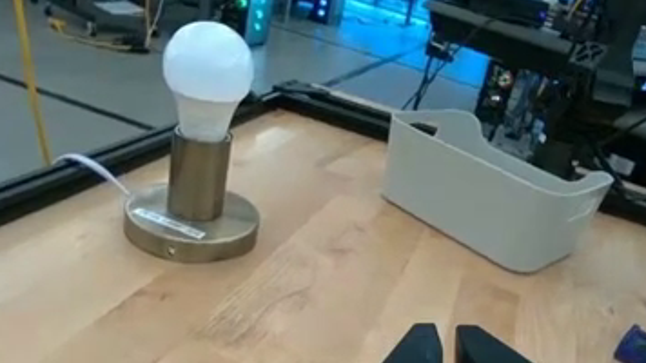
Question: Does the camera see pixel (106, 9) from a shorter distance than pixel (469, 274)? Answer in JSON.
Answer: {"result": false}

Question: Check whether the distance from the camera to pixel (434, 153) is below 20 cm. Answer in JSON.
Answer: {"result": false}

Question: Please report the distance between the lens and pixel (391, 311). Report lengths in centimeters. Answer in JSON.
Answer: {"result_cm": 40.8}

Question: Which has the larger distance to the camera, pixel (545, 62) or pixel (109, 60)? Answer in JSON.
Answer: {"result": "pixel (109, 60)"}

Question: Determine the distance from pixel (391, 311) to pixel (507, 200). Report lengths in centimeters. Answer in JSON.
Answer: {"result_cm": 15.4}

Question: I'd like the distance from the camera to pixel (507, 200). Report lengths in centimeters. Answer in JSON.
Answer: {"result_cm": 48.7}

